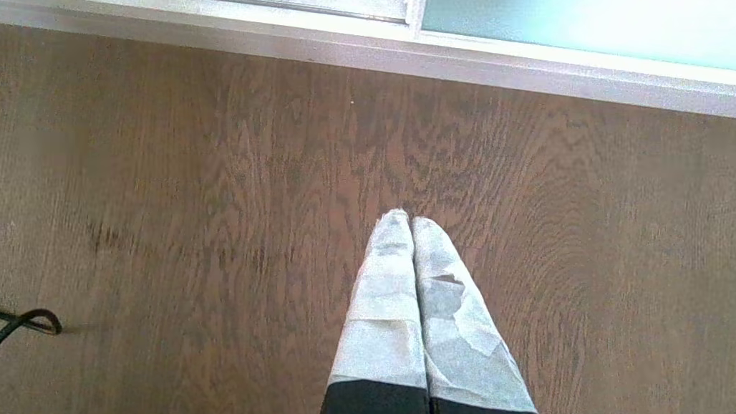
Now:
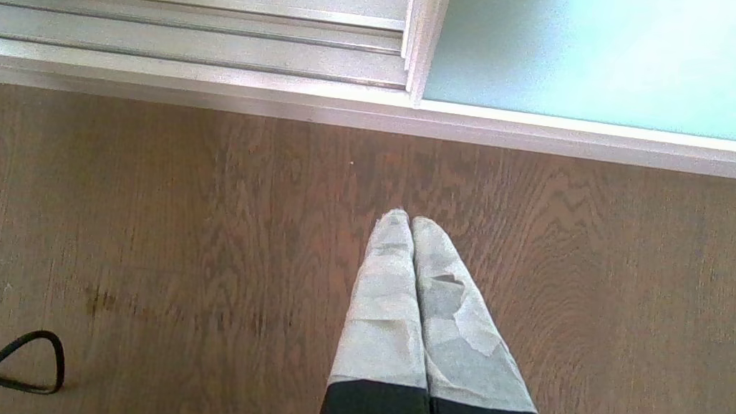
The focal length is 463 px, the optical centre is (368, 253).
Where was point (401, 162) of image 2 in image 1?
[401, 101]
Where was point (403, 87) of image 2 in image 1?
[403, 21]
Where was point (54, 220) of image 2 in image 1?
[58, 158]
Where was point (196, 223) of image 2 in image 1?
[198, 161]
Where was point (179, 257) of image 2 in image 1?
[181, 195]
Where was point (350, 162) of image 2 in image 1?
[350, 101]
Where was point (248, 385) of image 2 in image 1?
[249, 321]
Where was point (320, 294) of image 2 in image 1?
[321, 230]
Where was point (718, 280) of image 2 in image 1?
[715, 217]
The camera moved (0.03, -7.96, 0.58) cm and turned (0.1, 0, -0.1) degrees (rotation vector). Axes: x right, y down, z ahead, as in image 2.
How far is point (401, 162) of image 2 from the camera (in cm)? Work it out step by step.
In image 1: (401, 101)
Lens distortion: small
Corrected for the turn = (401, 101) rotated by (-0.1, 0, 0.1) degrees = (401, 102)
Parallax in y = 102 − 162 = -60 px
Pixels from centre = 102 − 253 = -151 px
Depth = (focal length × move down − pixels from centre × move ahead) ÷ parallax = (463 × (-7.96) − (-151) × 0.58) ÷ (-60) = (-3685.48 − (-87.58)) ÷ (-60) = -3597.9 ÷ (-60) = 60.0 cm
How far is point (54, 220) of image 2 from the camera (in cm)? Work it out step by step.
In image 1: (58, 158)
Lens distortion: small
Corrected for the turn = (58, 158) rotated by (-0.1, 0, 0.1) degrees = (58, 158)
Parallax in y = 158 − 220 = -62 px
Pixels from centre = 158 − 253 = -95 px
Depth = (focal length × move down − pixels from centre × move ahead) ÷ parallax = (463 × (-7.96) − (-95) × 0.58) ÷ (-62) = (-3685.48 − (-55.1)) ÷ (-62) = -3630.38 ÷ (-62) = 58.6 cm
